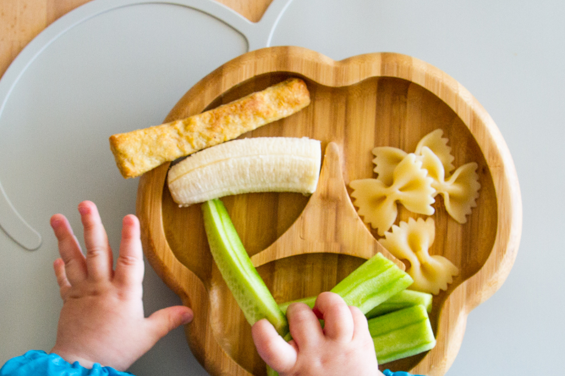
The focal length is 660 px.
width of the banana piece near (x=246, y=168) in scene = 2.7 cm.
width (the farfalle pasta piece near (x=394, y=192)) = 2.7 cm.
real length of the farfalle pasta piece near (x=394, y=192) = 4.3 cm.
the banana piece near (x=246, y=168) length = 7.9 cm.
